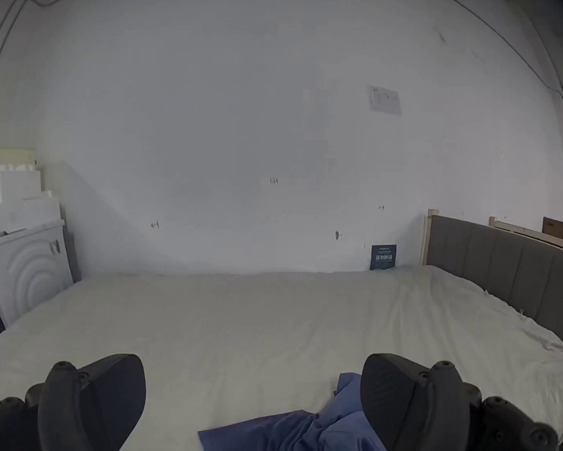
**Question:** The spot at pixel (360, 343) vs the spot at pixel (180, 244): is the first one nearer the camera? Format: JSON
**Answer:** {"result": true}

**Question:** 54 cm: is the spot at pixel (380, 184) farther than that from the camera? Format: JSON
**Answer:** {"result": true}

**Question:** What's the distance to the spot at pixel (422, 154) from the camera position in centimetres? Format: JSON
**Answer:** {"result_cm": 121.2}

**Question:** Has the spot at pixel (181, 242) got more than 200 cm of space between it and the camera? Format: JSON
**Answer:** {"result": false}

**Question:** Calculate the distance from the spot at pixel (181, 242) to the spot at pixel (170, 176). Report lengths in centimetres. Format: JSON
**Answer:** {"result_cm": 35.6}

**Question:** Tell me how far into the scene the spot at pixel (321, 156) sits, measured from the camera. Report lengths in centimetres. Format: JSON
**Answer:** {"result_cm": 114.9}

